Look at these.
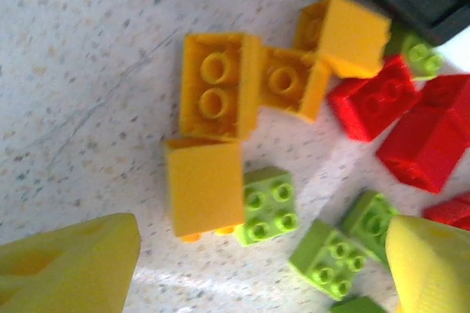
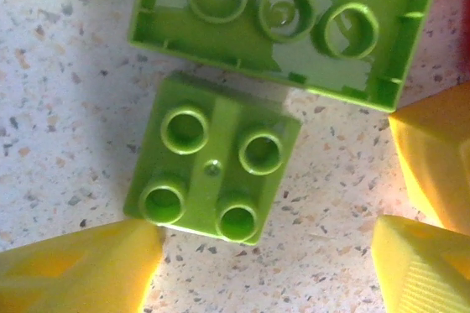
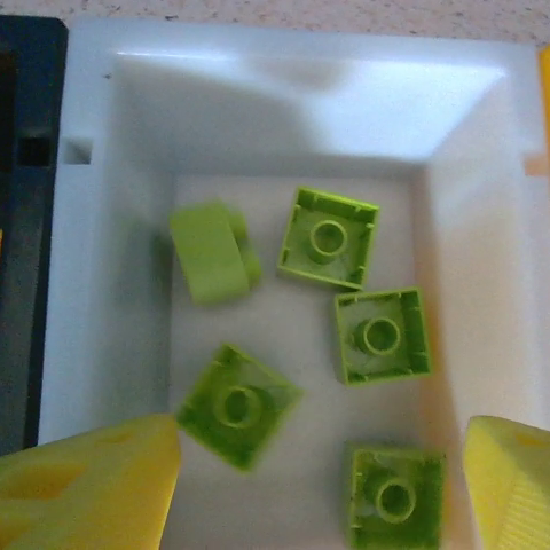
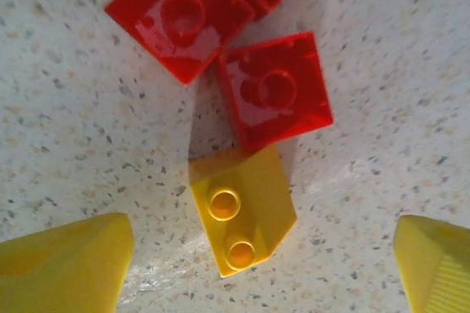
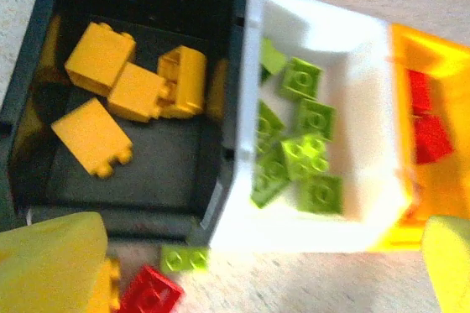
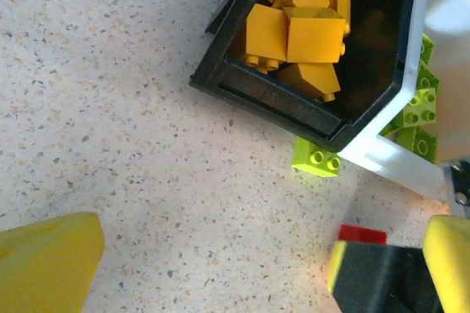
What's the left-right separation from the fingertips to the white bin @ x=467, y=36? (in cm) 20.3 to the right
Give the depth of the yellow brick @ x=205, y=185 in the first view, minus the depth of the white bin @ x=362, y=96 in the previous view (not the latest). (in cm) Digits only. -12.4
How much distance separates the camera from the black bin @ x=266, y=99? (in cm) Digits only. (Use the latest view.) 21.3
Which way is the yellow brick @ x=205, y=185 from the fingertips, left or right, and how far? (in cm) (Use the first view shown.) 2.5 to the left
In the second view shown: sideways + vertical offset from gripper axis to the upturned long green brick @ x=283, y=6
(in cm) 0.4 to the right / 6.0 up
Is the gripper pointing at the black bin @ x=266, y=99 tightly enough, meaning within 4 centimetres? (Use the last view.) Yes.
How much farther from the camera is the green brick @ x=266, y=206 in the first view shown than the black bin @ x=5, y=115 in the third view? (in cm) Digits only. 3.6
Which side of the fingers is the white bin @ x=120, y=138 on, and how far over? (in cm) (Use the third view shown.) 5.4 to the left
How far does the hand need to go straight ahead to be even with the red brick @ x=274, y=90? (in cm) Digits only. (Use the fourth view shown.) 3.0
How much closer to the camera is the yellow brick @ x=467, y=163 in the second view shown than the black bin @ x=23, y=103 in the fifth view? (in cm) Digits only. 9.1
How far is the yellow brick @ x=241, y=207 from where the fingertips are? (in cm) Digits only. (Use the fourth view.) 0.9
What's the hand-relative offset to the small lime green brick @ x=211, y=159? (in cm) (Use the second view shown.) 1.1 to the left / 3.2 up / 0.9 back
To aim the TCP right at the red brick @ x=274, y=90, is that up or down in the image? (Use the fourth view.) up
